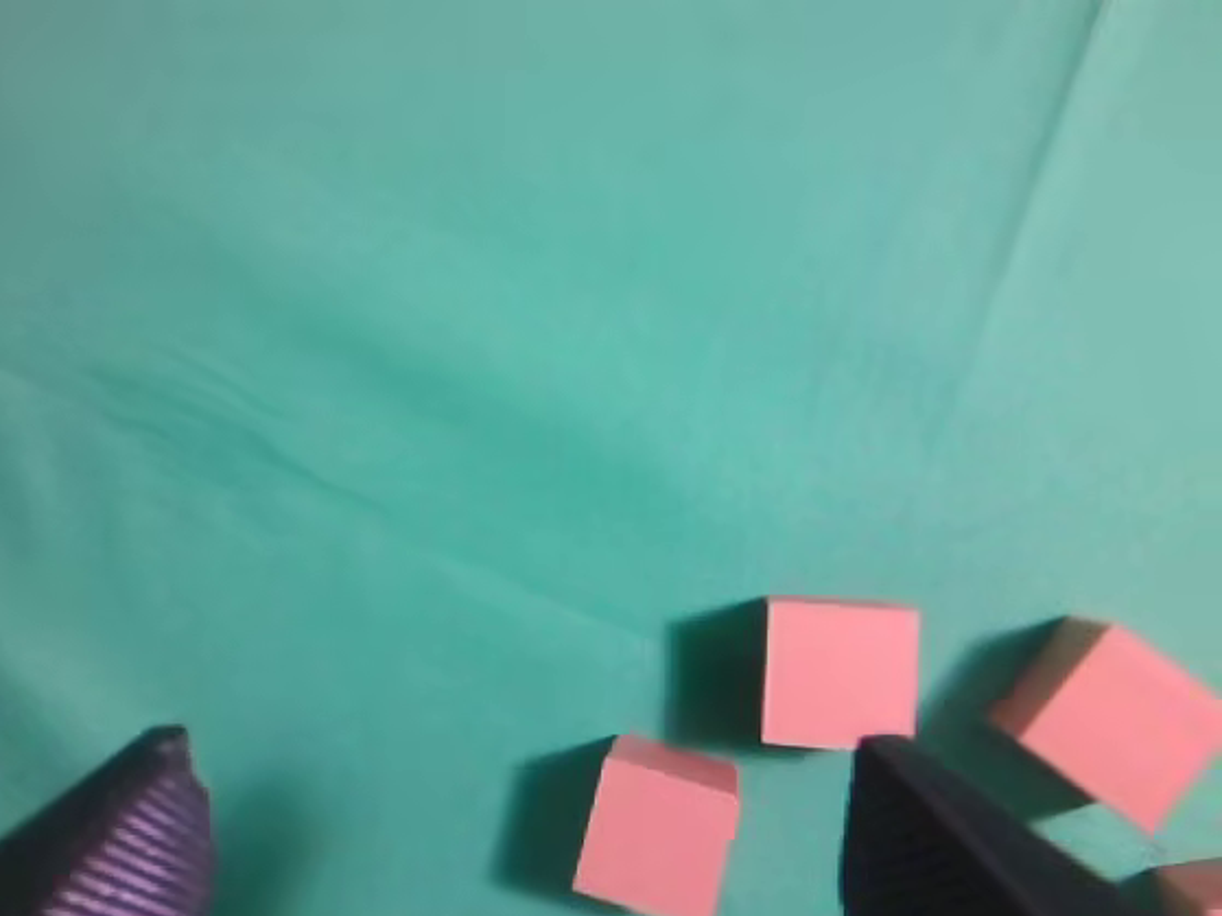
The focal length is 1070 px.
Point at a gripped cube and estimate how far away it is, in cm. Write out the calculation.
Pixel: (1100, 709)
Opposite edges: (1069, 778), (1162, 656)
Size in pixels = √((1162 - 1069)² + (778 - 656)²) = 153 px
Actual size ≈ 3.1 cm
Distance from the camera = focal length · actual size / size in pixels = 1070 · 3.1 / 153 = 21.7 cm
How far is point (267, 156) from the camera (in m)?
0.292
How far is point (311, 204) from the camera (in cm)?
28.9
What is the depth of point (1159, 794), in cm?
22.3
